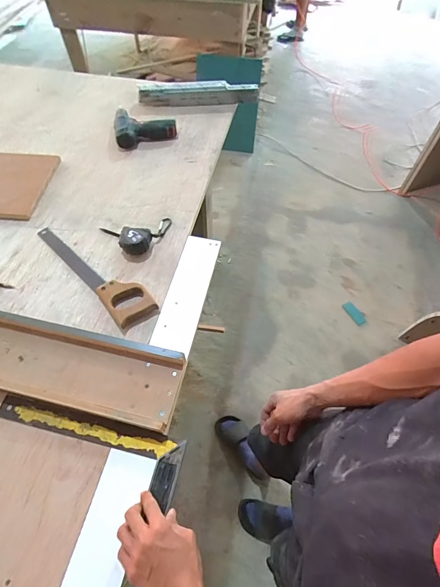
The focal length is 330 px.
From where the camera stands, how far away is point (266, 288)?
1.66 m

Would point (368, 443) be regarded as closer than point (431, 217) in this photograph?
Yes

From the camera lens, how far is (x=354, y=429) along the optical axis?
17.97 inches

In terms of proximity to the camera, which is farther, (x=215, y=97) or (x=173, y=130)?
(x=215, y=97)

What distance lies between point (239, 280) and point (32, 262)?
3.710 feet

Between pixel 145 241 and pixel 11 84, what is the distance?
94.1 centimetres

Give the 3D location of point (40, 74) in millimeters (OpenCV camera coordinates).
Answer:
(-677, -824, 1220)

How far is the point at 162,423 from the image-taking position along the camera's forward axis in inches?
21.84

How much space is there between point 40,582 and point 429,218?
213.8cm

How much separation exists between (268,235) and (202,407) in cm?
101.5

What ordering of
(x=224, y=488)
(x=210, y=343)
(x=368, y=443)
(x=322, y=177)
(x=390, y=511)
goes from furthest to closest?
(x=322, y=177) > (x=210, y=343) > (x=224, y=488) > (x=368, y=443) > (x=390, y=511)

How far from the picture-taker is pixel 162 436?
1.879 ft

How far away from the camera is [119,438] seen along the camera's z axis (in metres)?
0.57

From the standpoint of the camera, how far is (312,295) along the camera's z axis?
65.55 inches

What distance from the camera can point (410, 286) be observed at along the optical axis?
165.0cm

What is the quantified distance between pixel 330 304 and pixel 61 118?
53.55 inches

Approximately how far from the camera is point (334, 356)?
1488 millimetres

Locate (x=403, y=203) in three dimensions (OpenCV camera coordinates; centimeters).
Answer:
(107.2, -52.7, 192.3)

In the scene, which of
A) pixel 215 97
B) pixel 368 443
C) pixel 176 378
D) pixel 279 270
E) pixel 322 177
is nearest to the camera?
pixel 368 443

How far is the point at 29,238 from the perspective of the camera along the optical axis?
2.640ft

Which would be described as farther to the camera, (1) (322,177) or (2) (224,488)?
(1) (322,177)

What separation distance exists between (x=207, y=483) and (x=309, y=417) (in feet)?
2.61

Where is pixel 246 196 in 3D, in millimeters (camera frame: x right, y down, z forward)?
(168, -609, 2067)
